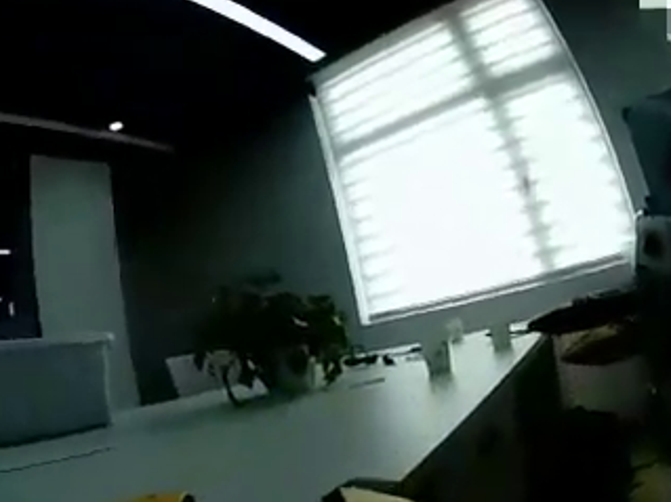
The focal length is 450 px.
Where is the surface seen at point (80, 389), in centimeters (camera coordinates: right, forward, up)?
(-62.0, 92.3, -34.2)

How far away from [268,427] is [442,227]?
79.77 inches

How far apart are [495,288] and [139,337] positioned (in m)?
2.725

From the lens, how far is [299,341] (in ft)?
3.664

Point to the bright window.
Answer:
(472, 164)

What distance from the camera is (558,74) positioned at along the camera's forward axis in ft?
7.077

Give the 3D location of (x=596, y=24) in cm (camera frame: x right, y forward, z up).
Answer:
(152.1, 193.6, 127.3)

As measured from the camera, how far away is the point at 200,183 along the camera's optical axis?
357.3 centimetres

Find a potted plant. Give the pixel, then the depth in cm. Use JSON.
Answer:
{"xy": [270, 335], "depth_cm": 113.3}

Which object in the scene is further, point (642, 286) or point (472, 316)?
point (472, 316)

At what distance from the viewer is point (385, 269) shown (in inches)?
108.28

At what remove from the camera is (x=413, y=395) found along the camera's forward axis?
2.476 feet

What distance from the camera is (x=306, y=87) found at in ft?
10.029

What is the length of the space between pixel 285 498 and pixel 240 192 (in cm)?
311.3

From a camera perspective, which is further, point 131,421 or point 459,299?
point 459,299

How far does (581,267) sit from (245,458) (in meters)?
2.102

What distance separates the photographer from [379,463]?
0.416m

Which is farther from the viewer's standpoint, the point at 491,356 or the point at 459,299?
the point at 459,299

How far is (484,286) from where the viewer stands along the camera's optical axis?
7.864 feet
